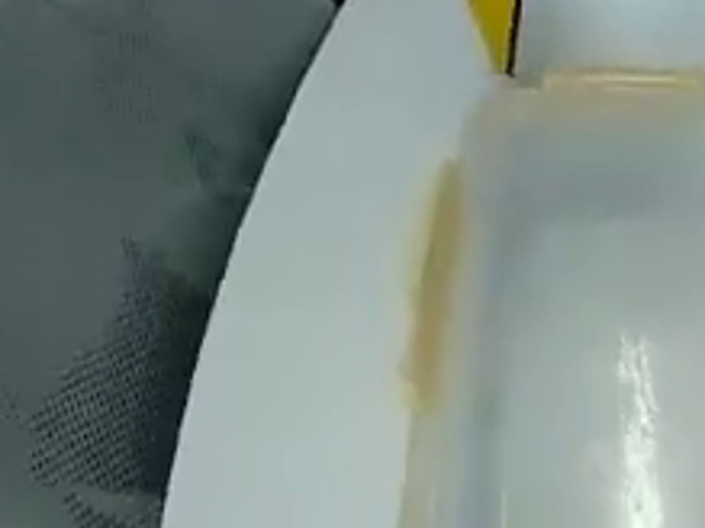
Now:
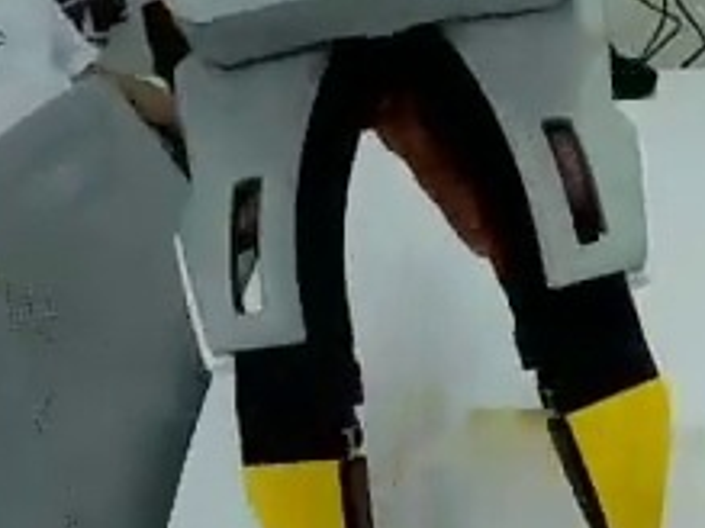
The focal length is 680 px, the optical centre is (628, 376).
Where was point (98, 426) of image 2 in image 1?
[175, 159]
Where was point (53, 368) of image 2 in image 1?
[133, 106]
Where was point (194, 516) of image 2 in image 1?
[268, 234]
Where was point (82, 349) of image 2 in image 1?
[163, 89]
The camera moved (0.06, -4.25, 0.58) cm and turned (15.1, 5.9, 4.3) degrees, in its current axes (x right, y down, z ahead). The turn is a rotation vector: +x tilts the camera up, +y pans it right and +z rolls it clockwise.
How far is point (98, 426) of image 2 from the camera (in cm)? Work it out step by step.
Match in image 1: (175, 159)
Lens distortion: too large to triangulate
Depth ≈ 25.2 cm
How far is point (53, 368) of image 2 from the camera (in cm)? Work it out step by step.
Match in image 1: (133, 106)
Lens distortion: too large to triangulate
Depth ≈ 23.2 cm
